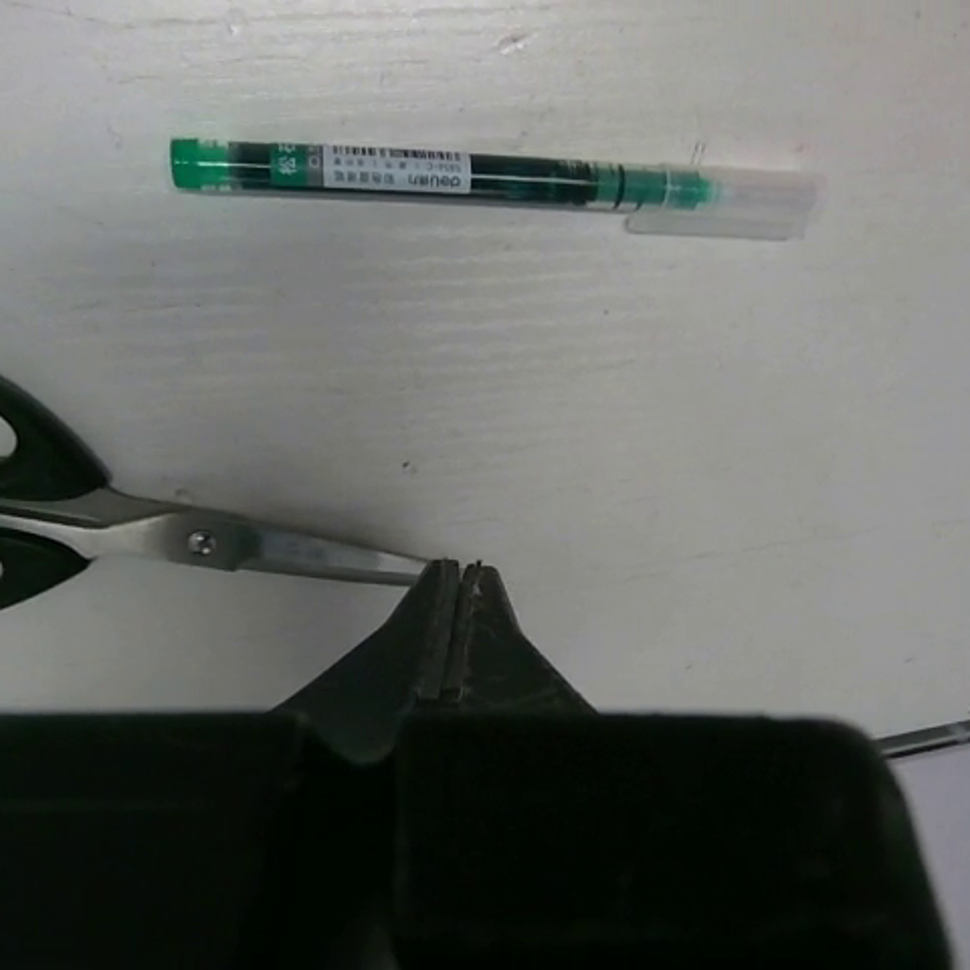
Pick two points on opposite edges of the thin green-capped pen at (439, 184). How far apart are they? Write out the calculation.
True span ~ 14.5 cm
Edge pixels: (173, 167), (813, 208)
Span in pixels = sqrt((813 - 173)**2 + (208 - 167)**2) = 641 px
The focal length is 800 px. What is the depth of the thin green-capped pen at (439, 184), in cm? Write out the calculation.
Depth = focal length * true span / span in pixels = 800 * 14.5 / 641 = 18.1 cm
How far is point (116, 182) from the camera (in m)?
0.16
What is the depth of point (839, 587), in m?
0.25
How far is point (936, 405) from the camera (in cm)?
22.7
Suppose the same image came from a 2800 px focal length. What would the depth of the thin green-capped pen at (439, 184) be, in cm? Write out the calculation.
Depth = focal length * true span / span in pixels = 2800 * 14.5 / 641 = 63.3 cm
